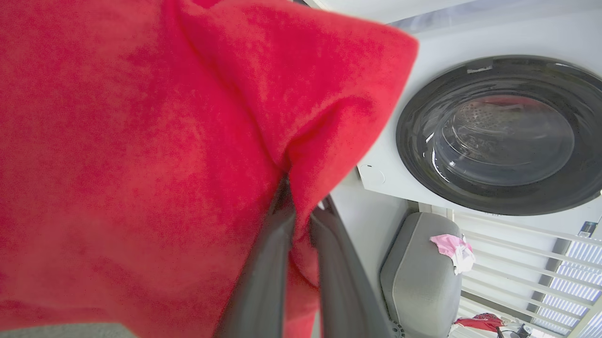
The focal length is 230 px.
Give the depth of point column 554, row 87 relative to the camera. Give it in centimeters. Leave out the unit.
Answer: 39.0
